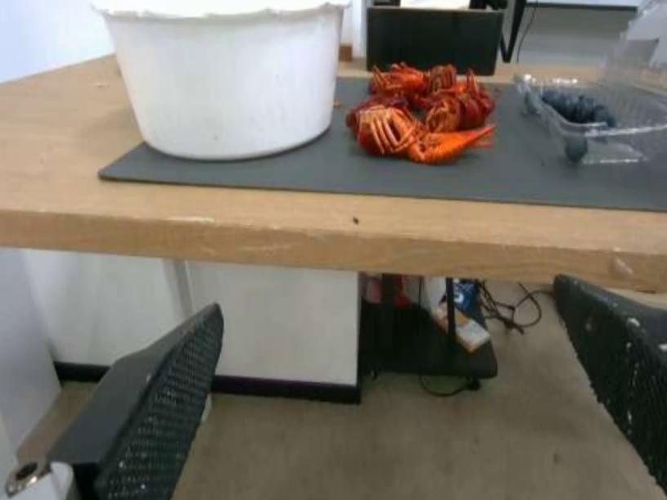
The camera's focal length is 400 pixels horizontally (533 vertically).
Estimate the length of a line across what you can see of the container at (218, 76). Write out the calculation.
Real size ≈ 18.7 cm
Edges: (123, 76), (335, 76)
Size in pixels = 335 - 123 = 212 px
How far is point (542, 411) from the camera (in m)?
1.202
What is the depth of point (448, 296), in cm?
130.7
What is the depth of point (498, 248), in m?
0.263
